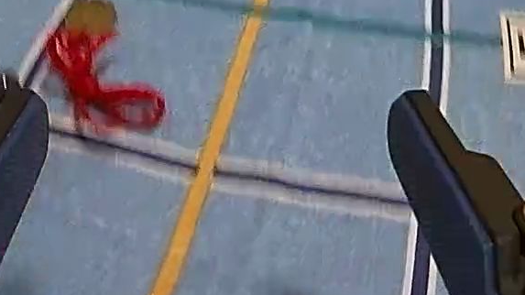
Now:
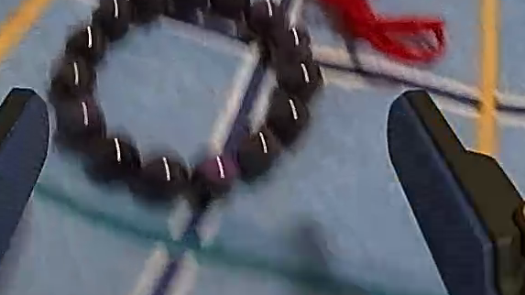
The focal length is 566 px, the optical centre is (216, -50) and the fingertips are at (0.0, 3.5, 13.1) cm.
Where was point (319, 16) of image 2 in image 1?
[58, 86]
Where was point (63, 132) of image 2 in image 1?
out of view
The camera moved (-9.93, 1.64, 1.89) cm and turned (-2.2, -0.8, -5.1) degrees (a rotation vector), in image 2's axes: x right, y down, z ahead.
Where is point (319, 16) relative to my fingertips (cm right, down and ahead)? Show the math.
In image 1: (58, 86)
Lens distortion: small
Corrected for the turn = (58, 86) rotated by (2.2, 0.8, 5.1) degrees = (57, 49)
Disparity in x = 57 - 319 = -262 px
Pixels from centre = 57 - 216 = -159 px
Depth = (focal length * move right - pixels from centre * move ahead) / disparity = (566 * (-9.93) - (-159) * 1.89) / (-262) = (-5620.38 - (-300.51)) / (-262) = -5319.87 / (-262) = 20.3 cm
Right of the camera = (x - centre x) * depth / focal length = (319 - 216) * 20.3 / 566 = 3.7 cm
Down from the camera = (y - centre y) * depth / focal length = (16 - (-50)) * 20.3 / 566 = 2.4 cm
From the fingertips = (right, down, depth) - fingertips = (3.7, 2.4, 20.3) - (0.0, 3.5, 13.1) = (3.7, -1.1, 7.2) cm
Is that point where the fingertips would close? no
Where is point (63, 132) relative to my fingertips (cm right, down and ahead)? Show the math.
In image 1: out of view, so can't triangulate
Depth ≈ 15.0 cm
Right of the camera ≈ -4.3 cm
Down from the camera ≈ 5.1 cm
From the fingertips = (right, down, depth) - fingertips = (-4.3, 5.1, 15.0) - (0.0, 3.5, 13.1) = (-4.3, 1.6, 1.9) cm
Is that point where the fingertips would close? no
